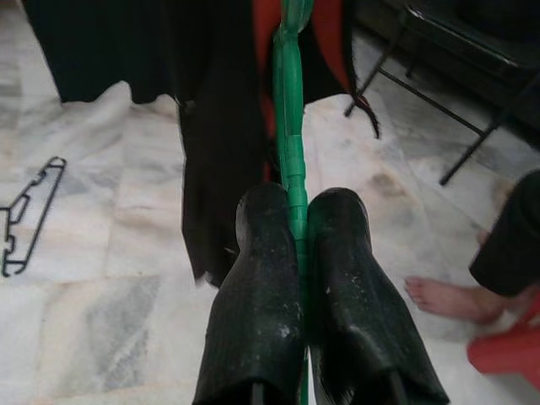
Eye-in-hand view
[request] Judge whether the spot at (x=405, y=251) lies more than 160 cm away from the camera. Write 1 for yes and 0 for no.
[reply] 0
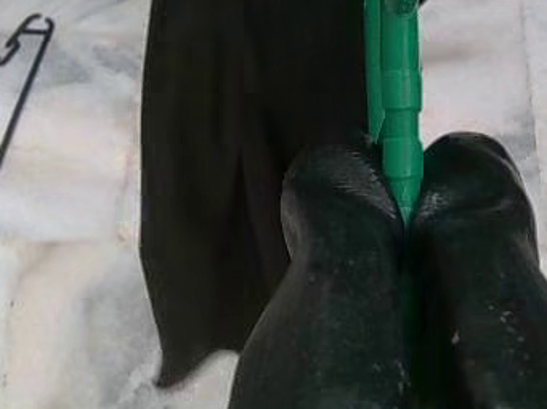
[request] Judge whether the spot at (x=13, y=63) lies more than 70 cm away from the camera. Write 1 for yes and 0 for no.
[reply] 1
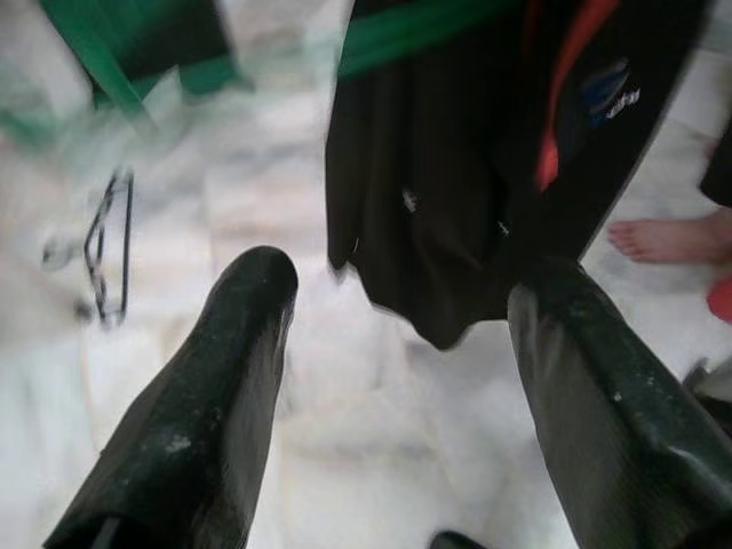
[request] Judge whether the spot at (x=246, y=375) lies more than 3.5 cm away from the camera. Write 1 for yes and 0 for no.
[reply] 1
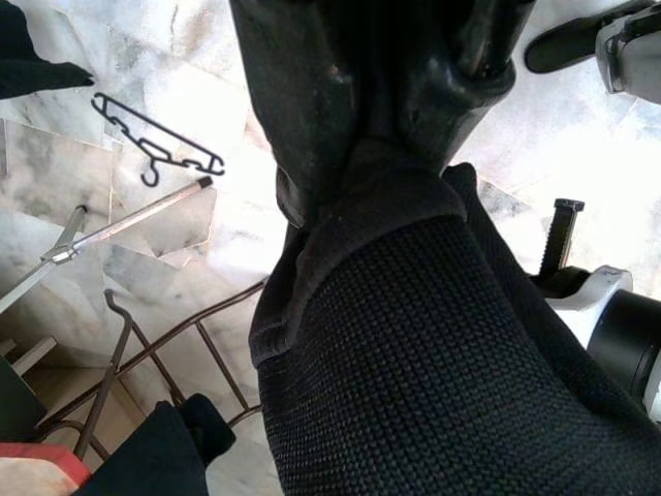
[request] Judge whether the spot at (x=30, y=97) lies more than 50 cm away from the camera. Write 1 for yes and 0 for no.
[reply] 1
